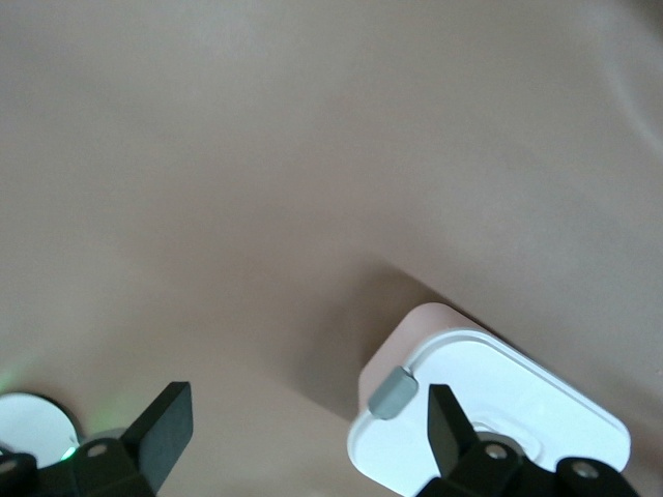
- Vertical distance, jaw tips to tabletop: 40.3 cm.
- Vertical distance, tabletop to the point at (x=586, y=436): 15.3 cm.
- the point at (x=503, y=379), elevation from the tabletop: 15.4 cm.
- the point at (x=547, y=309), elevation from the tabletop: 0.0 cm.
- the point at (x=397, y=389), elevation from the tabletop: 16.1 cm.
